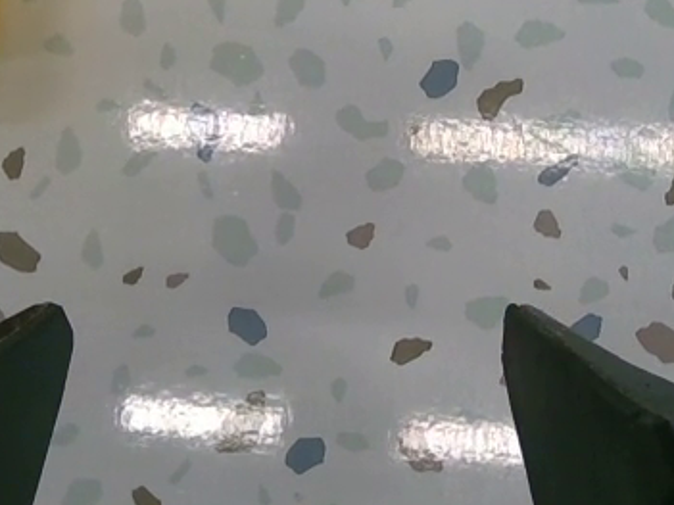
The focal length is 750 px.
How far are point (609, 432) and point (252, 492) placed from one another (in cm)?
20.2

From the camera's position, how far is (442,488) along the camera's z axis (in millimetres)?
276

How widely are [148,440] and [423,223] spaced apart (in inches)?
5.07

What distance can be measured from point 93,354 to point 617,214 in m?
0.198

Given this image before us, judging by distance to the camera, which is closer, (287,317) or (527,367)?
(527,367)

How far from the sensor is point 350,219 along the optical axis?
27.4cm

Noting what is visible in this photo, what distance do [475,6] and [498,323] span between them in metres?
0.115

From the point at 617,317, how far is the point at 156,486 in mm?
178

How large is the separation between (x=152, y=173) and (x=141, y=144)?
1.2 cm

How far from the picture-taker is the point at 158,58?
27.5cm

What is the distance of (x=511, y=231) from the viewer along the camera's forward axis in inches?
10.67

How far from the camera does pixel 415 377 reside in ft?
0.901

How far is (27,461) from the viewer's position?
0.426ft

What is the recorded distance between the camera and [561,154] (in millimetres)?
269

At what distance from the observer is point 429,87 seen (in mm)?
271

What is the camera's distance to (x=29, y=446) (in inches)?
5.14

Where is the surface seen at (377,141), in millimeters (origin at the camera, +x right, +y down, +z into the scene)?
(15, -41, 272)

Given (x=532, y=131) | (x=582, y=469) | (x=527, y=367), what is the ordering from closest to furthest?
(x=582, y=469), (x=527, y=367), (x=532, y=131)

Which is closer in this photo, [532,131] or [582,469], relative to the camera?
[582,469]

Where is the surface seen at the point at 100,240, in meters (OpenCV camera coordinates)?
(-0.088, -0.005, 0.279)

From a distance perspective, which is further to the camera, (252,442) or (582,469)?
(252,442)

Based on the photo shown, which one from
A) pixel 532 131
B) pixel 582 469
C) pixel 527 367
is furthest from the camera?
pixel 532 131

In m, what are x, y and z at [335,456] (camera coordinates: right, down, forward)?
(-0.001, 0.073, 0.277)
